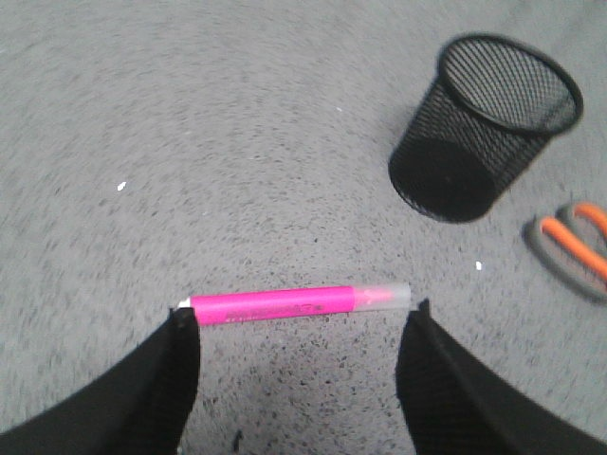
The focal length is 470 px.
Roughly how much farther back than pixel <69, 326> is pixel <253, 115>? Roughly 11.3 cm.
Range to pixel <222, 137>? Roughly 34.0 cm.
Which one's further back, pixel <16, 101> or pixel <32, 227>? Pixel <16, 101>.
how far apart pixel <162, 95> and pixel <69, 326> Roughly 18.3 cm.
Check if pixel <326, 46> is closer to camera than pixel <162, 95>. Reply YES or NO. NO.
How far is pixel <253, 115> away from pixel <16, 101>? Roughly 16.3 cm.
